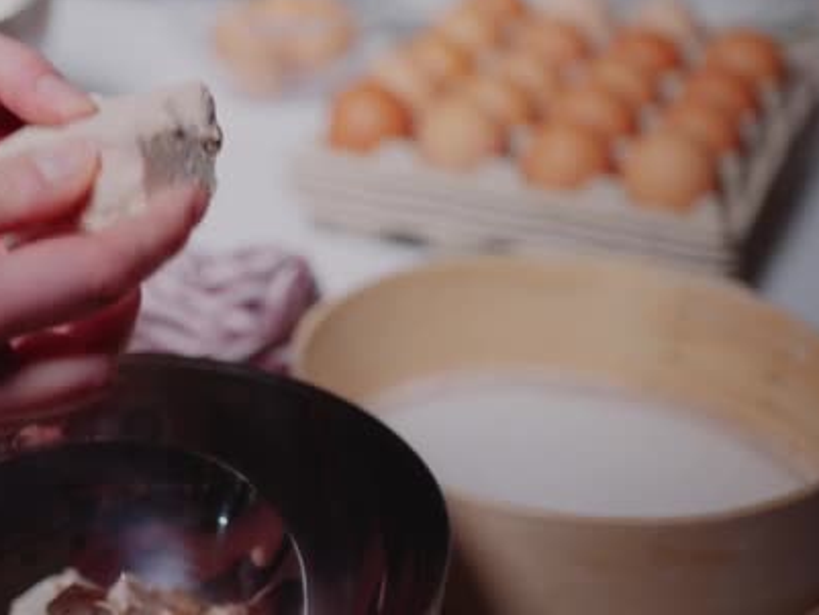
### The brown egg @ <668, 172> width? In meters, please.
0.041 m.

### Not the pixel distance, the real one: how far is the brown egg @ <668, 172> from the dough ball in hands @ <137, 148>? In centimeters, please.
48.0 cm.

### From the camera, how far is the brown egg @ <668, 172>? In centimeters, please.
108.6 cm.

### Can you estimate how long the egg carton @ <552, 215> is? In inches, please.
10.1 in.

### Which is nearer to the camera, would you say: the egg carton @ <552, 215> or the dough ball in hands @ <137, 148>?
The dough ball in hands.

